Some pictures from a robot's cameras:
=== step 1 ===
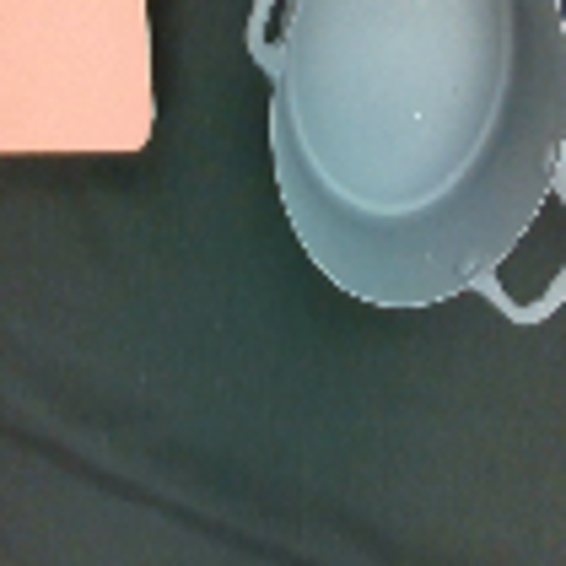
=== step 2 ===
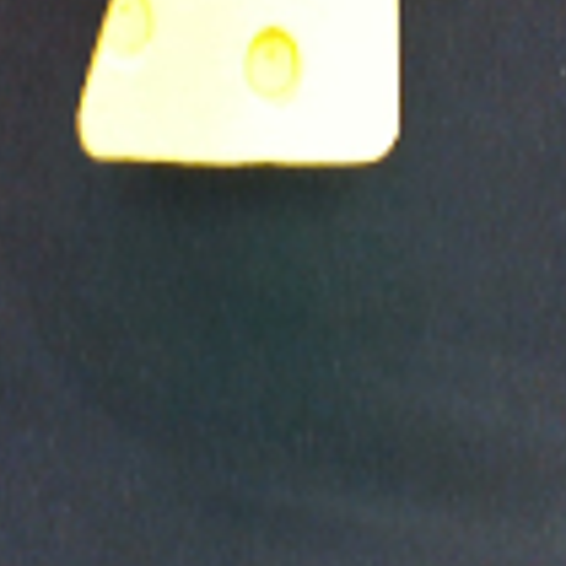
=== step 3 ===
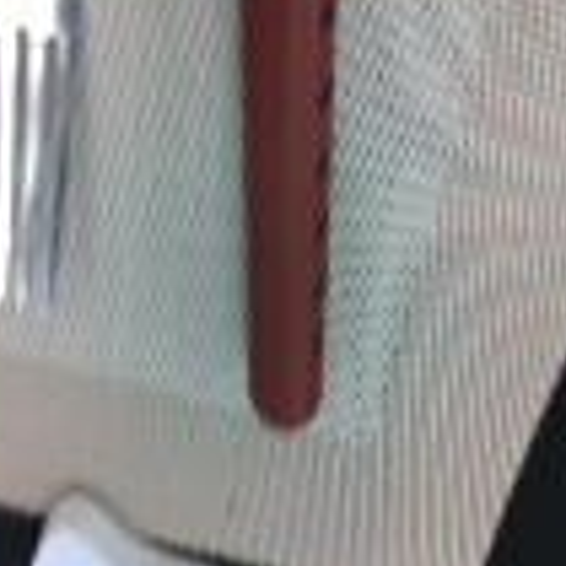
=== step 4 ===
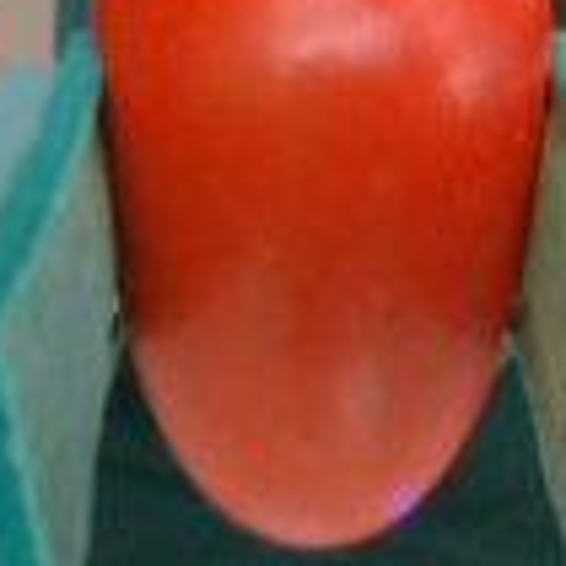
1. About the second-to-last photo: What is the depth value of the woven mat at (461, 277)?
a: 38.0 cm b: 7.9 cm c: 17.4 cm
c
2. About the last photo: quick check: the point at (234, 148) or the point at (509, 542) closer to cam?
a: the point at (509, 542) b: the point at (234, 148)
b
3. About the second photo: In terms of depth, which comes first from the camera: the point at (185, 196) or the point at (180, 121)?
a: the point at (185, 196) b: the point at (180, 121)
b
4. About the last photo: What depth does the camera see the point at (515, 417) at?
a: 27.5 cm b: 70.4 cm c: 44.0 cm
a
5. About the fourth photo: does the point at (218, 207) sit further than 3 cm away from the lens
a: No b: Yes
b
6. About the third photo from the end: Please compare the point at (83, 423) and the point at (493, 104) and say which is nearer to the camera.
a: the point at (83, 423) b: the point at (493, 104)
b
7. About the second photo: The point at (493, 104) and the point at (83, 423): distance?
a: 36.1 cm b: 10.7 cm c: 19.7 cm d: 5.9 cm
b
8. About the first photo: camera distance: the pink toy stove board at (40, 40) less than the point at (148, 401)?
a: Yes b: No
a
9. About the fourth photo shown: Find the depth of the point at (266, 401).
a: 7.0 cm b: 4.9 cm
a
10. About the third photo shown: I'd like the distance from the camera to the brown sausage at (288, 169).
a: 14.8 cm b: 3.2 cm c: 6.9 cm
a
